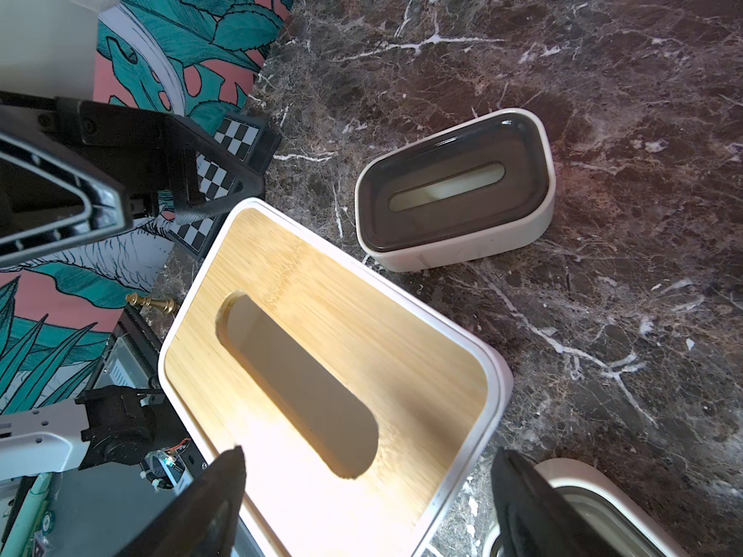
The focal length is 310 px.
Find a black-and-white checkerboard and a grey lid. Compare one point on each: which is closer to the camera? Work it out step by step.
Black-and-white checkerboard: pixel (237, 134), depth ≈ 55.5 cm
Grey lid: pixel (500, 140), depth ≈ 30.7 cm
Compare the depths: 30.7 < 55.5
Closer: grey lid
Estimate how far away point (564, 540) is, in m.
0.06
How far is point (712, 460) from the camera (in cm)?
24.6
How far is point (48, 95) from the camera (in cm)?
14.9
